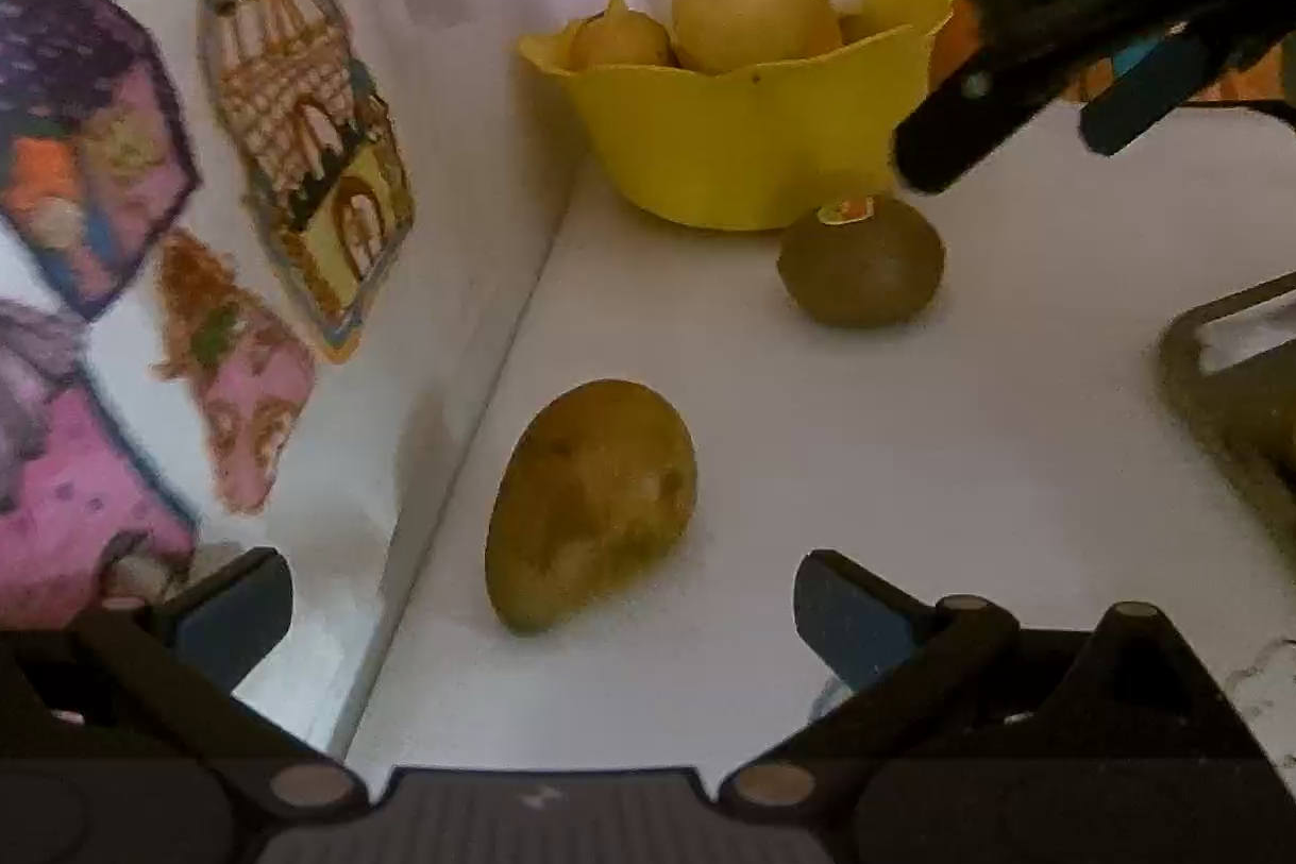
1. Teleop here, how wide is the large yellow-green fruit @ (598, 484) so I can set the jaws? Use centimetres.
Around 6.2 centimetres.
